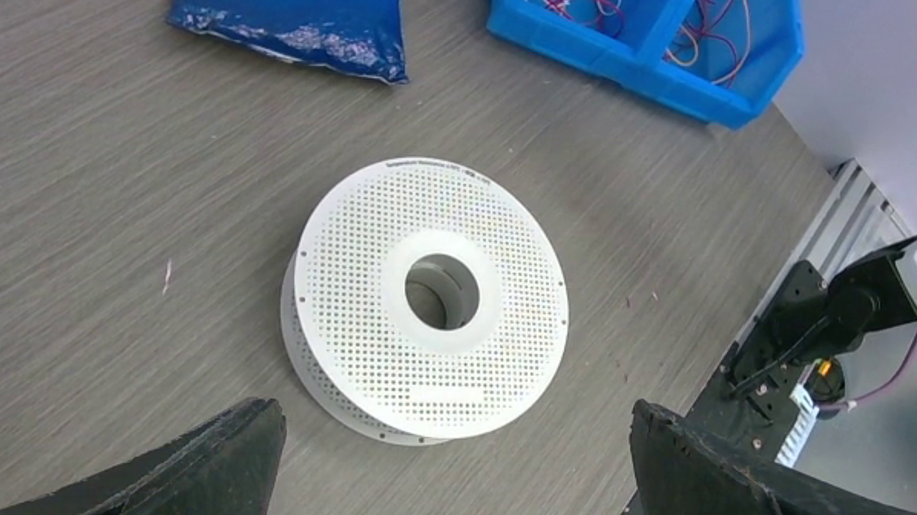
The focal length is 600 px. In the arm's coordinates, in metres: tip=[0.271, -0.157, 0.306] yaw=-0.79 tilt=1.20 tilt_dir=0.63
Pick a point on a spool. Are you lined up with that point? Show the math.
Spool: at (436, 311)
Spot straight below the gripper: (293, 479)
Offset right in the picture ≈ 0.099 m
Offset up in the picture ≈ 0.133 m
Picture right, in the arm's axes = (cos(yaw), sin(yaw)) = (cos(-0.79), sin(-0.79)) = (0.704, -0.710)
Picture up, in the arm's axes = (-sin(yaw), cos(yaw)) = (0.710, 0.704)
Move = offset right × picture right + offset up × picture up = 0.099 × (0.704, -0.710) + 0.133 × (0.710, 0.704) = (0.164, 0.023) m
New position = tip + move = (0.271, -0.157) + (0.164, 0.023) = (0.435, -0.134) m
Distance to move = √(0.164² + 0.023²) = 0.166 m
Lined up (within 0.02 m)? 0.166 ≥ 0.02, so no
